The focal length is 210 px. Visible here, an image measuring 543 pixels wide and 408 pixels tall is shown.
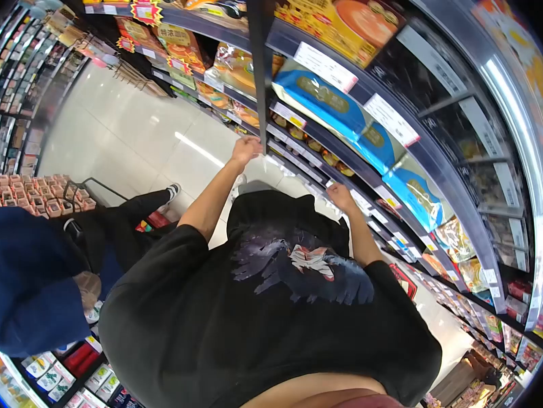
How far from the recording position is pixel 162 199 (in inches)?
46.71

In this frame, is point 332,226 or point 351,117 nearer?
point 351,117

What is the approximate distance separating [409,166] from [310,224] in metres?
0.303

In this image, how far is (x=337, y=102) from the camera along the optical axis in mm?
425

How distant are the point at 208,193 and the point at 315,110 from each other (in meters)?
0.317

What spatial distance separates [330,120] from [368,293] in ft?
1.201

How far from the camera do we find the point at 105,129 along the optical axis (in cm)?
139.6

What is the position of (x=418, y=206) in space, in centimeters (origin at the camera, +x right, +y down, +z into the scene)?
(41.5, 0.5, 48.2)

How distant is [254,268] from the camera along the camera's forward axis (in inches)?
10.25

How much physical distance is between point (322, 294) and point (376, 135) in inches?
15.93

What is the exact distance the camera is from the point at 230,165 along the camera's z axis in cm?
52.4

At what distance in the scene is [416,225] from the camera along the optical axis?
549 millimetres

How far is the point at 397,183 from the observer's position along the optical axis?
0.478 meters

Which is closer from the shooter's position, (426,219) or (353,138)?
(353,138)

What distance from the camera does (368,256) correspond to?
45.9cm

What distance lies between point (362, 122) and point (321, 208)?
41.67 inches

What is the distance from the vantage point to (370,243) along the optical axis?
1.593 ft

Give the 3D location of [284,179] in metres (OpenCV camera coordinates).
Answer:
(0.090, -0.170, 1.423)

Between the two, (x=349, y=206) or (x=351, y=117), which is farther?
(x=349, y=206)

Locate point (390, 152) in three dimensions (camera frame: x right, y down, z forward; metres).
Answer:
(0.304, -0.131, 0.457)

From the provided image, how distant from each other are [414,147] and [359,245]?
12.12 inches
